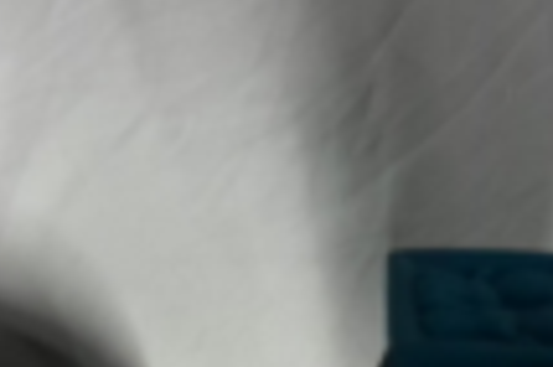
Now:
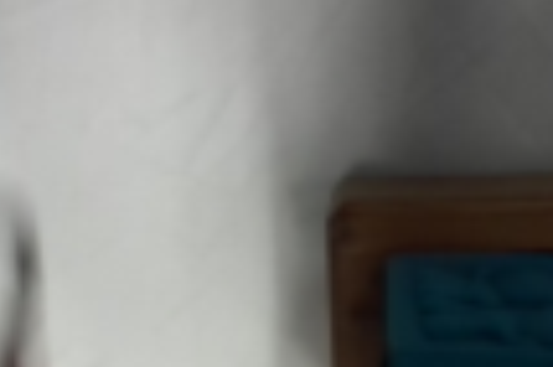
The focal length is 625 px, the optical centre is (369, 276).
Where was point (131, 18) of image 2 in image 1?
out of view
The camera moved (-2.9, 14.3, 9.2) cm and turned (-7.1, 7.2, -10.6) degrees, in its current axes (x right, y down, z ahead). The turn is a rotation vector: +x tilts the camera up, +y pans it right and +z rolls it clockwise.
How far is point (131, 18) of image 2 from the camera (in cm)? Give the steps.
In image 1: out of view, so can't triangulate
Estimated depth ~ 17.6 cm
